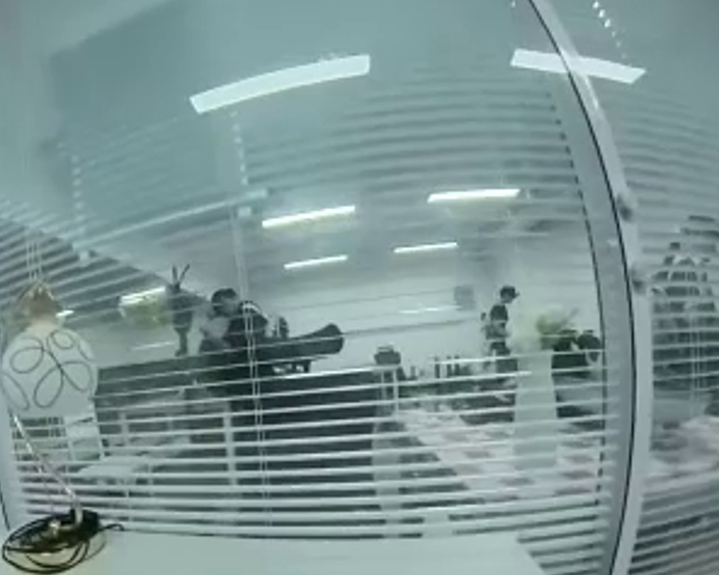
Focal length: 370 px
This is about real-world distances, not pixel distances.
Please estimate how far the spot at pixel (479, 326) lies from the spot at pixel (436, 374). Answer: roughly 8.6 centimetres
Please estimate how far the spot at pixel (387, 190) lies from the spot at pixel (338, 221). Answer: roughly 7.8 centimetres
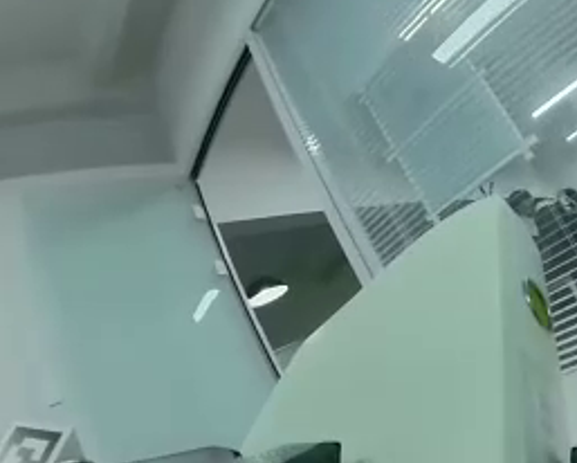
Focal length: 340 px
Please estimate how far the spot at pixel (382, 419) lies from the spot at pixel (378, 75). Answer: roughly 93.5 centimetres
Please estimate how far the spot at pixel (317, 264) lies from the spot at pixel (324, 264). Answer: roughly 6.6 centimetres
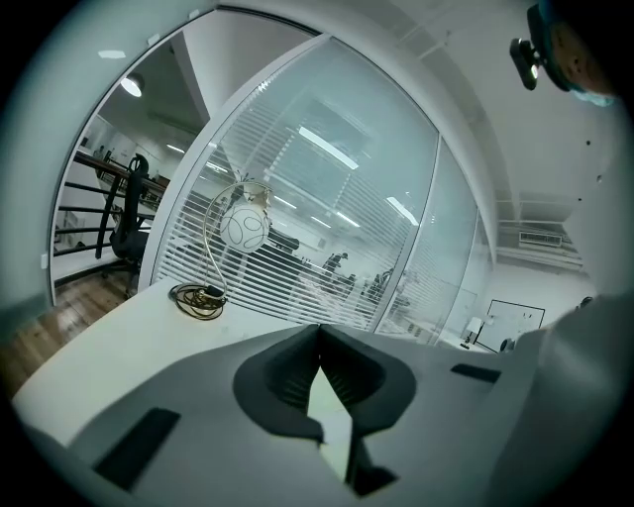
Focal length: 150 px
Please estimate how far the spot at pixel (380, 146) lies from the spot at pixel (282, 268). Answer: roughly 74.6 centimetres
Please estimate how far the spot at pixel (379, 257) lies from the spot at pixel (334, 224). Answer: roughly 30.3 centimetres
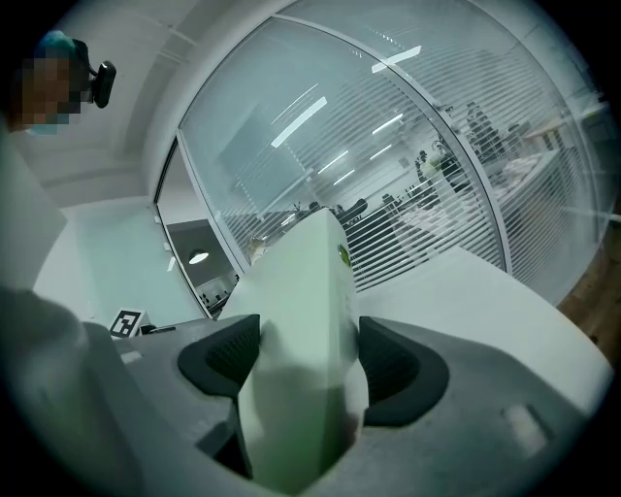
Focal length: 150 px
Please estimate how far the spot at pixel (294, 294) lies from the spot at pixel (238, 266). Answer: roughly 73.5 centimetres
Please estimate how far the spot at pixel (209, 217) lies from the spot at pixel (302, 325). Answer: roughly 88.2 centimetres
